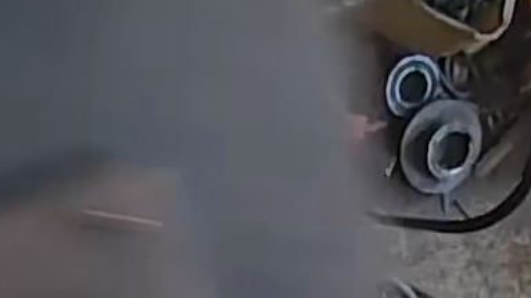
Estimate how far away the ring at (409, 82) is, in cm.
124.3
